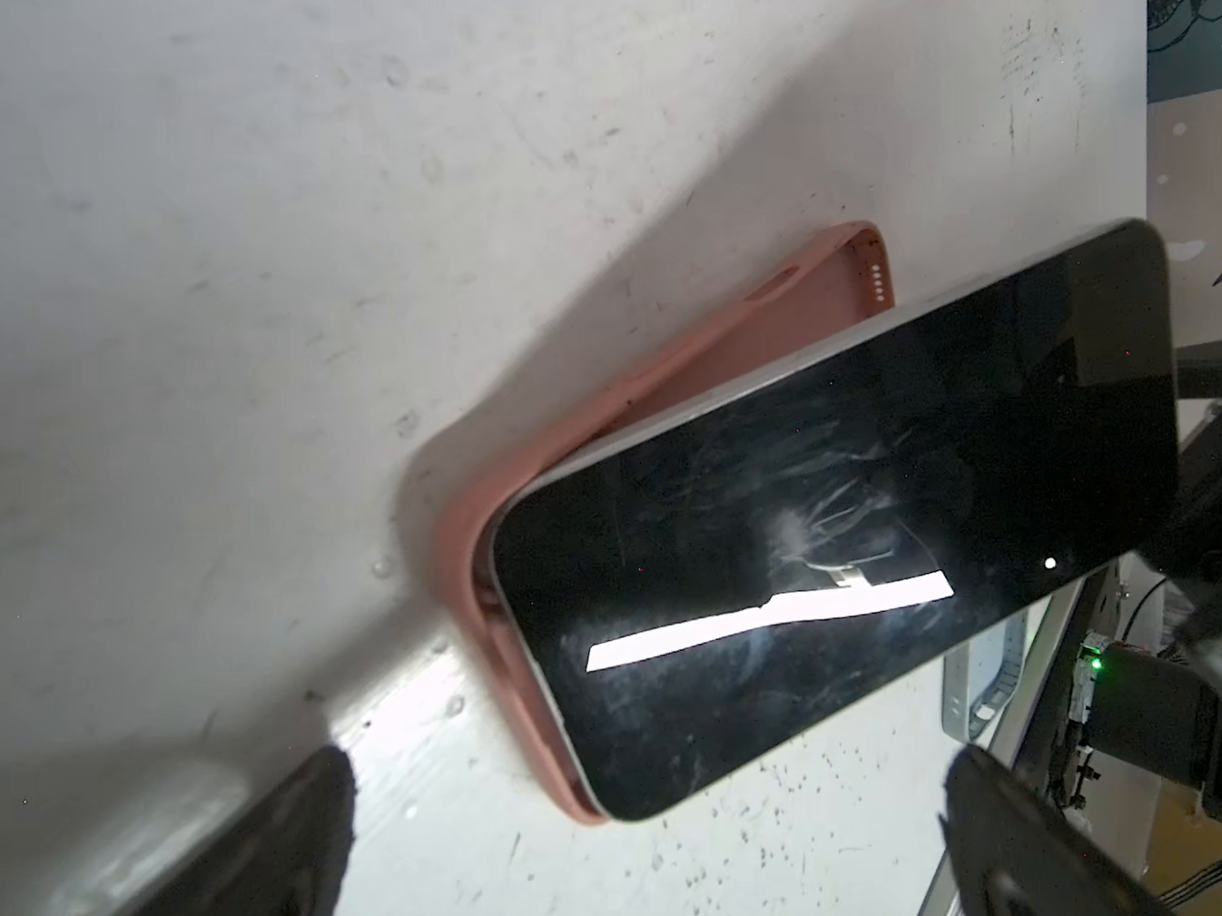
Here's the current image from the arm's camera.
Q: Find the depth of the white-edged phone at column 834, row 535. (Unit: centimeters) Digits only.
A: 11.8
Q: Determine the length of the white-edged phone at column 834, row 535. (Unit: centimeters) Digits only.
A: 14.6
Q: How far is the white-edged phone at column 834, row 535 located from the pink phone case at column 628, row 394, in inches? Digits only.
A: 1.9
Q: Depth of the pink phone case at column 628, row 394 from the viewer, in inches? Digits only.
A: 4.8
